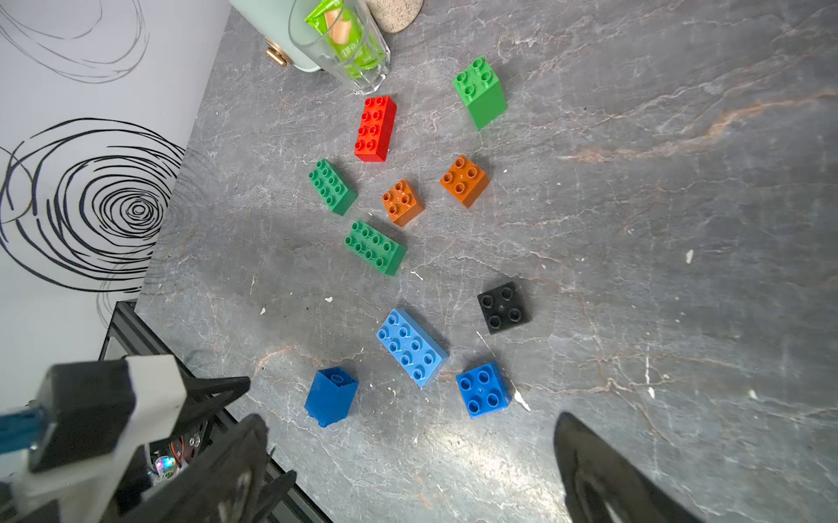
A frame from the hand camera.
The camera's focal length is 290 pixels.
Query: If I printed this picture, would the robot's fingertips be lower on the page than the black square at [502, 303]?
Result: Yes.
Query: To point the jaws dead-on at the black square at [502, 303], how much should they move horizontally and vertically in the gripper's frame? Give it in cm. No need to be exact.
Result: Shift 7 cm right and 4 cm down.
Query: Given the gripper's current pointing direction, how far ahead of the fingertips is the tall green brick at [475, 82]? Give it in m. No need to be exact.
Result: It's 0.23 m.
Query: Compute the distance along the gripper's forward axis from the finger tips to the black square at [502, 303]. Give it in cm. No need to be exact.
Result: Close to 13 cm.
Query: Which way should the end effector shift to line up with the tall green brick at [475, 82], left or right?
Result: Confirmed: right.
